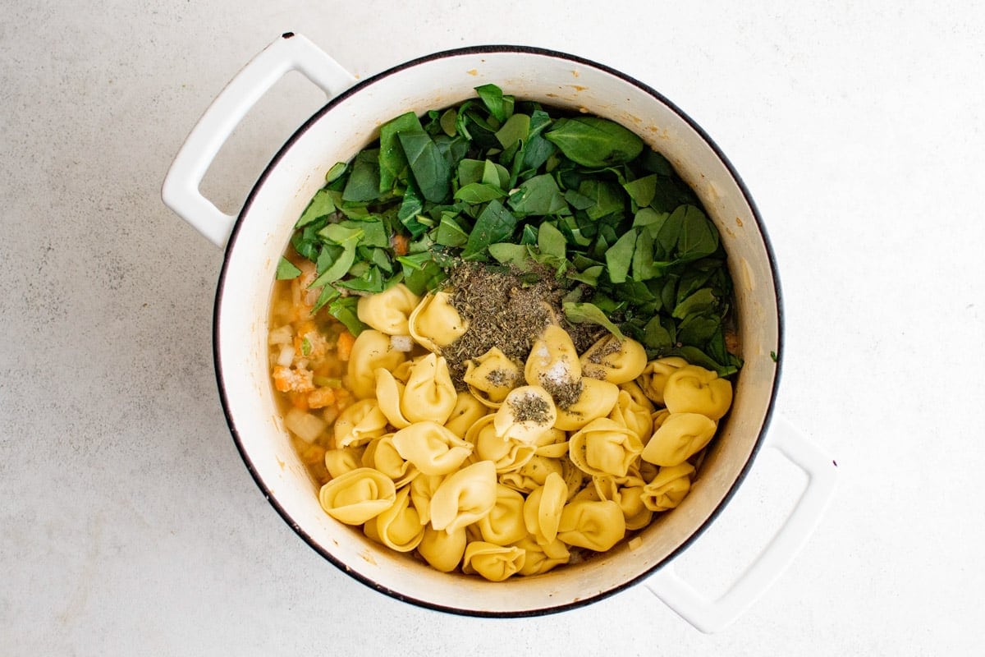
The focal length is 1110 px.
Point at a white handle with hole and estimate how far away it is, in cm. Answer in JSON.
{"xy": [227, 121], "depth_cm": 48.8}
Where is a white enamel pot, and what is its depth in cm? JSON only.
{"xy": [350, 137], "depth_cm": 54.8}
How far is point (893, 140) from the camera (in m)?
0.614
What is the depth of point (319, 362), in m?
0.583
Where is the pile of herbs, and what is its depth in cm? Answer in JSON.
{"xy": [522, 222], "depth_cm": 57.2}
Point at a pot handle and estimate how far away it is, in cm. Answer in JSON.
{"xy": [770, 553], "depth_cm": 50.1}
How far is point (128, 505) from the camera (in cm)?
61.1
